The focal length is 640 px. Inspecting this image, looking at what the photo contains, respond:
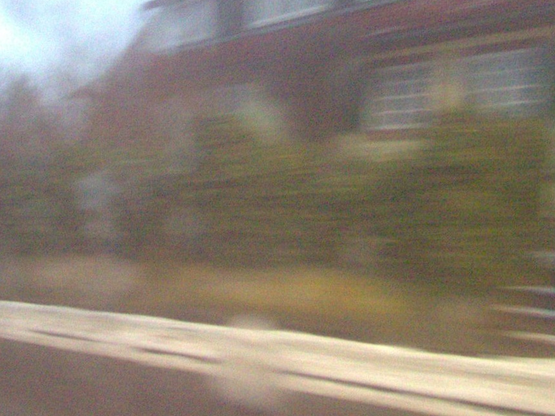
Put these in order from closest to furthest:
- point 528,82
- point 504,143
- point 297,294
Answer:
point 504,143, point 297,294, point 528,82

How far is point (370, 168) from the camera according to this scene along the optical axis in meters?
6.85

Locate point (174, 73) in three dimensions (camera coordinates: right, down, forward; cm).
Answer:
(-155, -198, 964)

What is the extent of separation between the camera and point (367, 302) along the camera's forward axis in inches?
271

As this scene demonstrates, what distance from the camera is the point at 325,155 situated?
7255 mm

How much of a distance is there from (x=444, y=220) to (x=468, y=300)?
29.3 inches

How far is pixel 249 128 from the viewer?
7.64 m

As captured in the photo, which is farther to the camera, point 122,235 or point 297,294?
point 122,235

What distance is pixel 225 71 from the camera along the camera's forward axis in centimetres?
1072

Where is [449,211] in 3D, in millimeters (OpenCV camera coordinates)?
(1525, 32, 6382)

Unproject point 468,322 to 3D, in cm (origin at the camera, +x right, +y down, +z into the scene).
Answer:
(171, 103, 644)

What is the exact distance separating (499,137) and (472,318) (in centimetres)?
162

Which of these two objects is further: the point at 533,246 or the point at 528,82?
the point at 528,82

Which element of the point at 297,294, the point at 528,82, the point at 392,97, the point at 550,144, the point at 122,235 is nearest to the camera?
the point at 550,144

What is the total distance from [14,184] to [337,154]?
16.6 ft

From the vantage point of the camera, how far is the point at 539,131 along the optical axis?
21.5 ft

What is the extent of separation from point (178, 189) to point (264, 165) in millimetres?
1258

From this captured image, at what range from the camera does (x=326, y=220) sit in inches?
278

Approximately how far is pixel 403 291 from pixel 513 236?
1.08 metres

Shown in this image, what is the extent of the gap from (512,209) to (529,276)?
773mm

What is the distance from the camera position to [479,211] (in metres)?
6.30

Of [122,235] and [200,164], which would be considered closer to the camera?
[200,164]

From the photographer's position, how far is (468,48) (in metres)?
9.74
